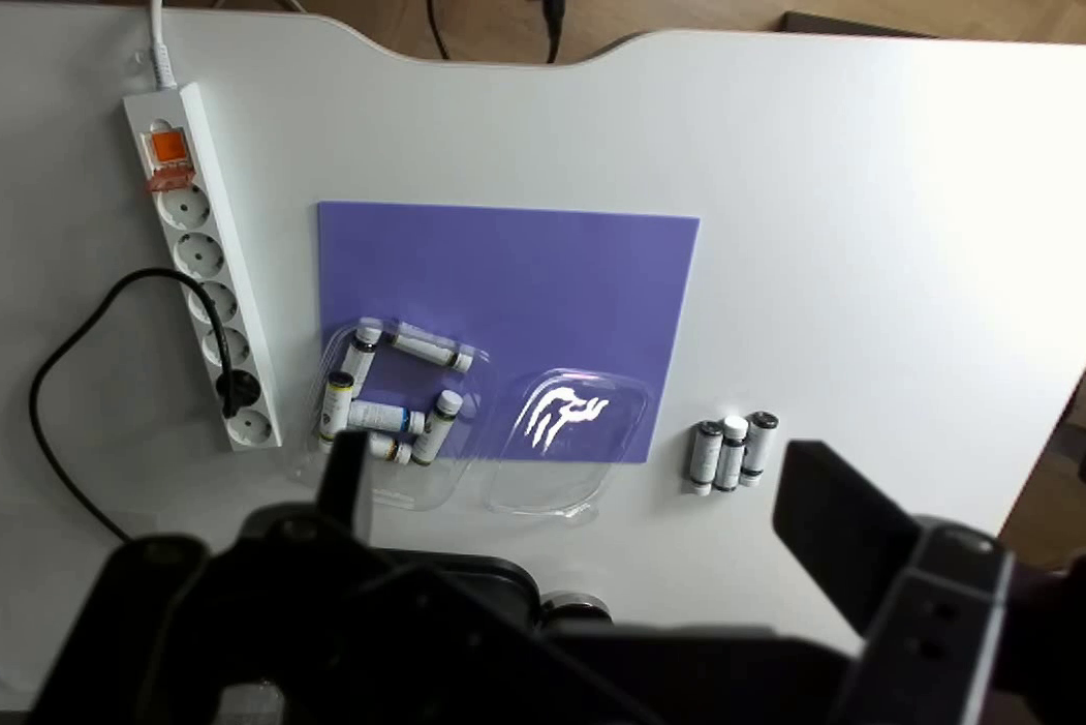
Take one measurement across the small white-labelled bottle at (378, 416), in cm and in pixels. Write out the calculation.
True size ≈ 7.3 cm
Edge pixels: (348, 413), (425, 421)
Size in the image = √((425 - 348)² + (421 - 413)²) = 77 px
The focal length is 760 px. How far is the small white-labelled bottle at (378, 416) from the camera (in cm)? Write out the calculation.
Depth = focal length · true size / size in the image = 760 · 7.3 / 77 = 72.1 cm
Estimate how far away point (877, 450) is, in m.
0.774
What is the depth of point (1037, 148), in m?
0.629
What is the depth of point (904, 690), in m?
0.076
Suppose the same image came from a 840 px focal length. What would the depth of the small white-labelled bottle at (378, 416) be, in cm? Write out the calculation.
Depth = focal length · true size / size in the image = 840 · 7.3 / 77 = 79.6 cm
